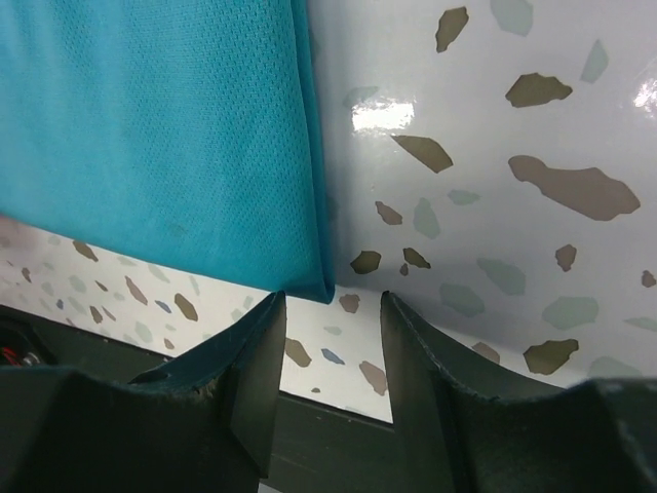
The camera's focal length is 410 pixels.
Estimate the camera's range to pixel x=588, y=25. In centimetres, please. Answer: It's about 8.3 cm away.
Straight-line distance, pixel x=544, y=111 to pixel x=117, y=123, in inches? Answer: roughly 5.3 in
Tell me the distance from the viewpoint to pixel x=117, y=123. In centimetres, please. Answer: 14.1 cm from the camera.
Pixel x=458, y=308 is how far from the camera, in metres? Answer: I'd estimate 0.138 m.
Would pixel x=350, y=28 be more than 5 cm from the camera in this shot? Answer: yes
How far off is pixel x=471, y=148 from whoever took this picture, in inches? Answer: It's 4.2 in away.
